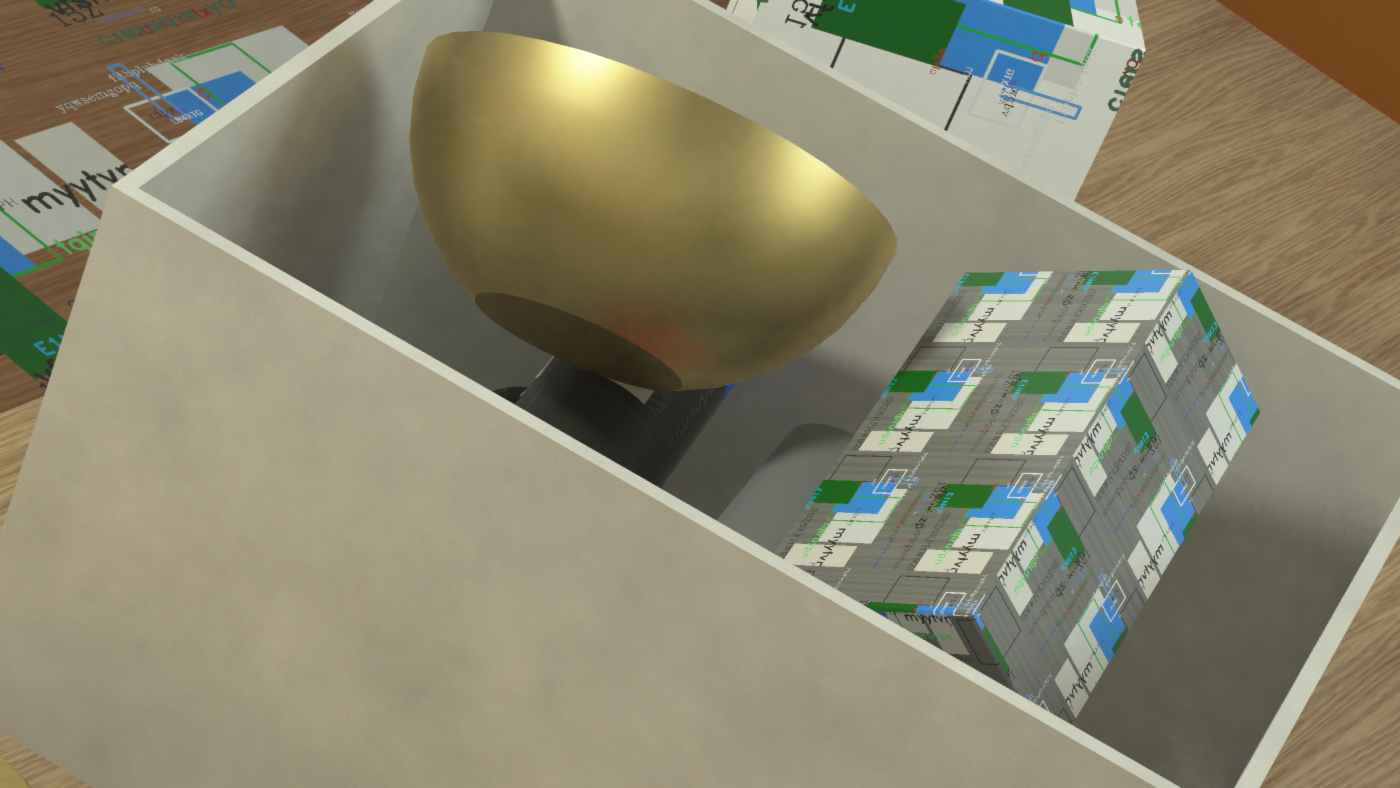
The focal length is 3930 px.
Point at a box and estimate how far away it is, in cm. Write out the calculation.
Position in the image: (1033, 472)
Edge pixels: (903, 364), (1185, 534)
Apparent size = sqrt((1185 - 903)^2 + (534 - 364)^2) = 329 px
True size ≈ 11.5 cm
Distance from the camera = focal length * true size / apparent size = 3930 * 11.5 / 329 = 137.4 cm
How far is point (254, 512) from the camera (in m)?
1.261
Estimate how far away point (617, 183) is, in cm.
128.6
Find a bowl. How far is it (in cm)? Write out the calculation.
Position in the image: (632, 216)
Edge pixels: (410, 130), (845, 321)
Apparent size = sqrt((845 - 410)^2 + (321 - 130)^2) = 475 px
True size ≈ 16.3 cm
Distance from the camera = focal length * true size / apparent size = 3930 * 16.3 / 475 = 134.9 cm
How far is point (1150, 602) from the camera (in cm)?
148.8
